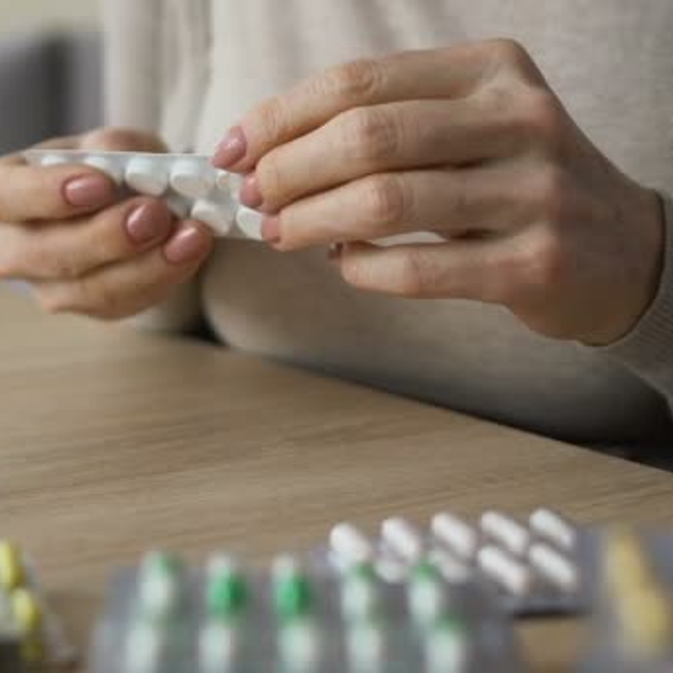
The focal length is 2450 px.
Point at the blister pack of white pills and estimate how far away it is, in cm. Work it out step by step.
Location: (477, 555)
Endpoints: (329, 538), (579, 567)
Size in pixels = sqrt((579 - 329)^2 + (567 - 538)^2) = 252 px
True size: about 7.3 cm
Depth = focal length * true size / size in pixels = 2450 * 7.3 / 252 = 71.0 cm
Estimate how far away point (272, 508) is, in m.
0.804
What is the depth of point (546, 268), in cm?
82.3
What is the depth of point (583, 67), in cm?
103.3
